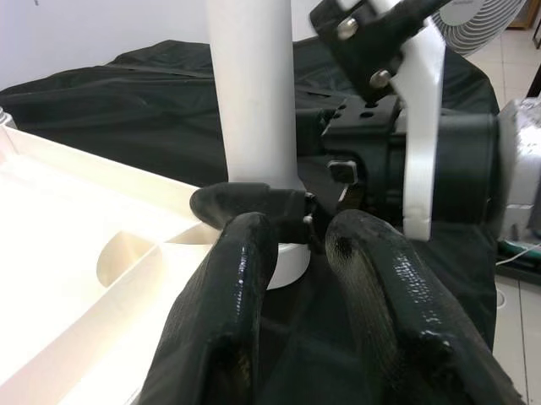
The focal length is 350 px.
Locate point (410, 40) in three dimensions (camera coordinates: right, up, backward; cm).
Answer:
(4.5, 5.3, -11.1)

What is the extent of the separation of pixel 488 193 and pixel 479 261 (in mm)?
149

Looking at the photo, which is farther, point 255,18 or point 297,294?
point 297,294

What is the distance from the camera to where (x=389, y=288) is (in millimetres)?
63

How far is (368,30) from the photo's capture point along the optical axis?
0.11m

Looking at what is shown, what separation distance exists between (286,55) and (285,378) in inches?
6.45

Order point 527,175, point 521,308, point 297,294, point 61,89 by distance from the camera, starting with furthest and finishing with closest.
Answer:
1. point 521,308
2. point 61,89
3. point 297,294
4. point 527,175

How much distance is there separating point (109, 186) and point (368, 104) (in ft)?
0.66

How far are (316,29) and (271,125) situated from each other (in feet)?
0.18

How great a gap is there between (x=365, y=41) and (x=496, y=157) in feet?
0.21

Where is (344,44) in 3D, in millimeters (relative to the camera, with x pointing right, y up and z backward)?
(25, 55, -119)

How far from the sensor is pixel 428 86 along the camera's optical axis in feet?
0.38

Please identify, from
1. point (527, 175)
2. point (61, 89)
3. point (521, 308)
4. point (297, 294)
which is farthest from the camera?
point (521, 308)

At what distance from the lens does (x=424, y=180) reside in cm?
12.6

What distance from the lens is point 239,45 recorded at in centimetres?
15.4

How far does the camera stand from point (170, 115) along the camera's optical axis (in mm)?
467

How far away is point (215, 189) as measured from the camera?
167 millimetres

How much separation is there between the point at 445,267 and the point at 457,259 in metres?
0.01

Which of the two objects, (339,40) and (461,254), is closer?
(339,40)

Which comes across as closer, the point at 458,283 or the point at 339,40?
the point at 339,40

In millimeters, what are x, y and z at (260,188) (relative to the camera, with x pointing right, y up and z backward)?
(-5, 6, -157)

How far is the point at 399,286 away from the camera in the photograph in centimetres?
6.2

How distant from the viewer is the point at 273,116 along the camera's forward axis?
0.554 ft
